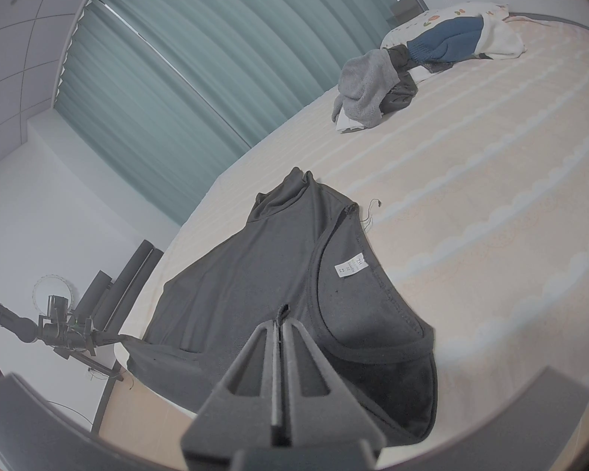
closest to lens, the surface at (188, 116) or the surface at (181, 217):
the surface at (188, 116)
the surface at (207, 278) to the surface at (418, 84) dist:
0.668 metres
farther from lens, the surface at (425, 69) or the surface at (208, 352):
the surface at (425, 69)
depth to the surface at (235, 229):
0.466 metres
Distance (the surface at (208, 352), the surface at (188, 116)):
1.879 metres
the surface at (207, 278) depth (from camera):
0.375 metres
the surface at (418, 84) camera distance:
0.346 metres
